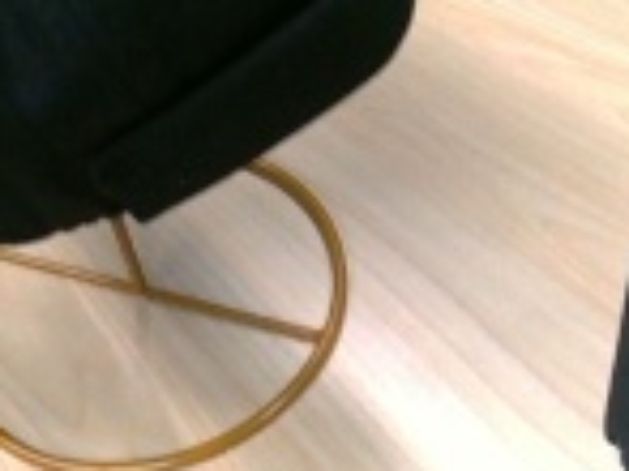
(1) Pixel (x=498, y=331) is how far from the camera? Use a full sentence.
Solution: The range from the camera to pixel (x=498, y=331) is 13.2 in.
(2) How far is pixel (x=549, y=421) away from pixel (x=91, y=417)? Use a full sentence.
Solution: The distance separating pixel (x=549, y=421) and pixel (x=91, y=417) is roughly 6.1 in.
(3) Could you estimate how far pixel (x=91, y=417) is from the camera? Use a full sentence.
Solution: The depth of pixel (x=91, y=417) is 12.8 in.
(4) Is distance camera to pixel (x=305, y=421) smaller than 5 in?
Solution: no
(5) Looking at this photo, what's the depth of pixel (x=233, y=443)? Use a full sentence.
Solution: The estimated depth of pixel (x=233, y=443) from the camera is 12.3 in.
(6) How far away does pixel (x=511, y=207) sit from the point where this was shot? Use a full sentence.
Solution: Along the camera's viewing axis, pixel (x=511, y=207) is 14.7 in out.
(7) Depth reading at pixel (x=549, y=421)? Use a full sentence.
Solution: Along the camera's viewing axis, pixel (x=549, y=421) is 12.2 in out.
